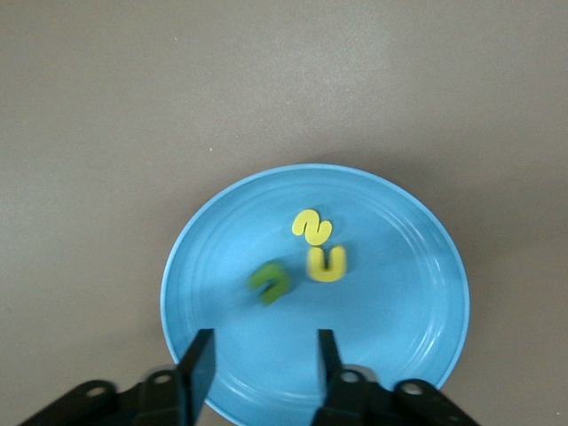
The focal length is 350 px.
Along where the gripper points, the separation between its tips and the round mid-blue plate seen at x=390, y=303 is 0.069m.
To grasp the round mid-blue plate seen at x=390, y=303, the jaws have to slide right.
